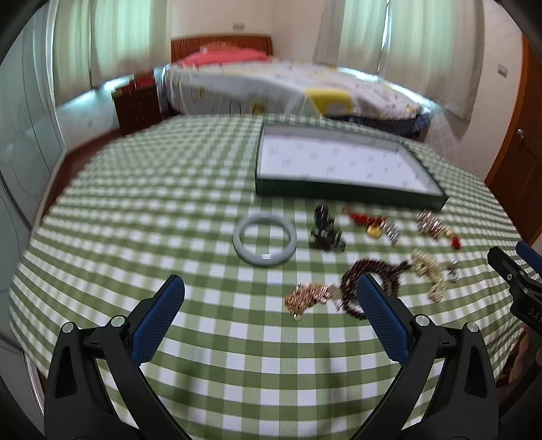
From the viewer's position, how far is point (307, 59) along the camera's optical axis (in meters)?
1.919

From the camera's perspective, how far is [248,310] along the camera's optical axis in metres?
0.173

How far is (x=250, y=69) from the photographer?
975 millimetres

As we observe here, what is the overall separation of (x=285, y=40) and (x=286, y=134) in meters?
2.644

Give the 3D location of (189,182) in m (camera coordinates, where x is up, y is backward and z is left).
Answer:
(0.055, -0.300, 0.124)

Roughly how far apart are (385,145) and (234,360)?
499 mm

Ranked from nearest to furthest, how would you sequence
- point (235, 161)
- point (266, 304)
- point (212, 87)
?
point (266, 304) → point (235, 161) → point (212, 87)

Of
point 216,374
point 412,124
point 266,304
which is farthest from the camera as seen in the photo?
point 412,124

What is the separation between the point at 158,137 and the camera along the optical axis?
1.399 ft

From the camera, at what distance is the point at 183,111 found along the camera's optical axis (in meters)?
1.408

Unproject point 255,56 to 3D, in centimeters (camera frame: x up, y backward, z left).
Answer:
(172.5, -172.3, 16.9)

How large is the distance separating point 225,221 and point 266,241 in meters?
0.057

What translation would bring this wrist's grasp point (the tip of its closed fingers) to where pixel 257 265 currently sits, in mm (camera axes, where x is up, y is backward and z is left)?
(-13, -77, 13)

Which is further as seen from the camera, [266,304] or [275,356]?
[266,304]

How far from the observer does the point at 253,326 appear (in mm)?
163

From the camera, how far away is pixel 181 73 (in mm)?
1262

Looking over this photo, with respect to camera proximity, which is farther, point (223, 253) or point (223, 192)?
point (223, 192)

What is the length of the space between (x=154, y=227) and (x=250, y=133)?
301 mm

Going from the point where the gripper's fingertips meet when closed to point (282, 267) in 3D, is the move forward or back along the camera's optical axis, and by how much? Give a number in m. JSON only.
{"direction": "forward", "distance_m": 0.077}

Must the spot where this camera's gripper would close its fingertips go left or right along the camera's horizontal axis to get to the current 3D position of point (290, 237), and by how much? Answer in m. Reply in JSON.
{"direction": "right", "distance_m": 0.021}

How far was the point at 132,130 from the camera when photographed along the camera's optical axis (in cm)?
160.7

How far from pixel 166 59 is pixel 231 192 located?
90.64 inches

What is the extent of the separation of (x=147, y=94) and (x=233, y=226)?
80.82 inches

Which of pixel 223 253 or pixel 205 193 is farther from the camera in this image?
pixel 205 193

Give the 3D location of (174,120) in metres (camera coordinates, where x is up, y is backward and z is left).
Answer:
(0.310, -0.558, 0.305)

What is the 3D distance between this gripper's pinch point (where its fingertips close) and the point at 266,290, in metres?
0.067

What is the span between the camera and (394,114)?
892mm
